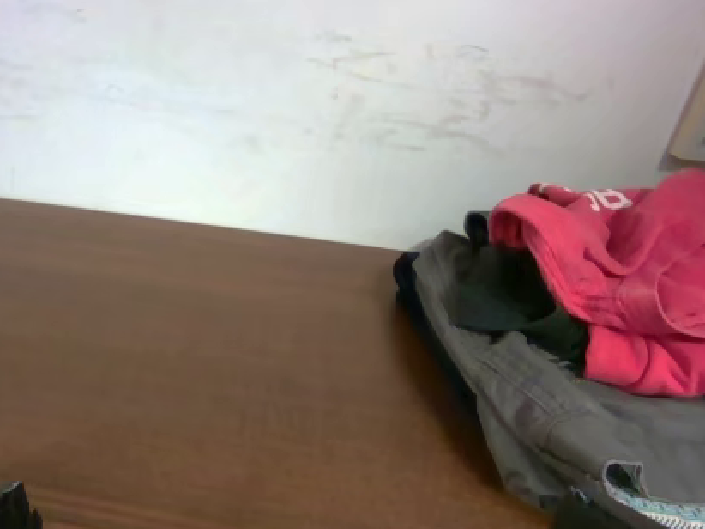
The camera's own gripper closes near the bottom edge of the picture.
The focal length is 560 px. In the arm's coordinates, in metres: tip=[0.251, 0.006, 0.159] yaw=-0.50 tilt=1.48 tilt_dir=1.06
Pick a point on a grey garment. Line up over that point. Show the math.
Grey garment: pixel (702, 449)
Going straight down, the gripper lands: below the picture
Error right in the picture ≈ 0.245 m
Error up in the picture ≈ 0.166 m
Picture right, in the arm's axes = (cos(yaw), sin(yaw)) = (cos(-0.50), sin(-0.50)) = (0.878, -0.479)
Picture up, in the arm's axes = (-sin(yaw), cos(yaw)) = (0.479, 0.878)
Move = error right × picture right + error up × picture up = 0.245 × (0.878, -0.479) + 0.166 × (0.479, 0.878) = (0.295, 0.028) m
Goal = tip + move = (0.251, 0.006) + (0.295, 0.028) = (0.546, 0.034) m
Distance to move = √(0.295² + 0.028²) = 0.296 m
Lined up already (within 0.02 m)? 0.296 ≥ 0.02, so no
